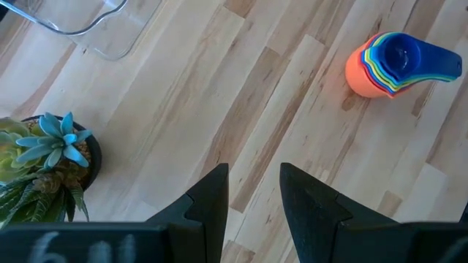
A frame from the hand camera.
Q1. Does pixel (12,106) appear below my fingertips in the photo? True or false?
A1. False

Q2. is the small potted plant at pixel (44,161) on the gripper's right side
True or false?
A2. False

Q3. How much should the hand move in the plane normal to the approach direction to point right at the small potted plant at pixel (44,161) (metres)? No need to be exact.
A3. Left: 0.20m; down: 0.05m

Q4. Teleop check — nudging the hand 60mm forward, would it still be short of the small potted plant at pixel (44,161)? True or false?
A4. True

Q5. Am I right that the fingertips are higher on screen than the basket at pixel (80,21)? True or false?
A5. False

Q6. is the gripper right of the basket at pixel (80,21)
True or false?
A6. True

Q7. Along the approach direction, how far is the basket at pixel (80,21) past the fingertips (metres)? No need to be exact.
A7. About 0.26m

